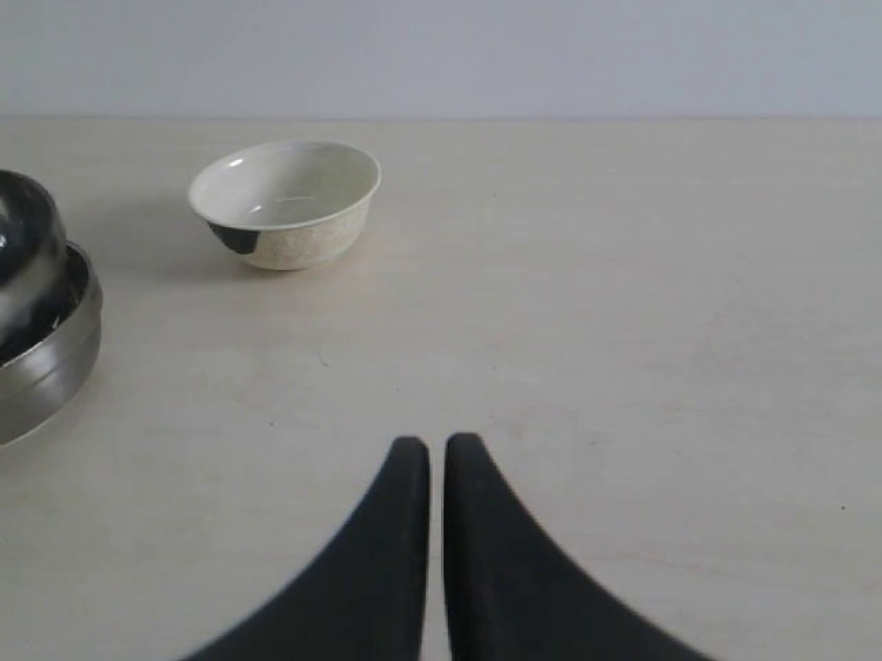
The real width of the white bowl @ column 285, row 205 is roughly 4.4 in.
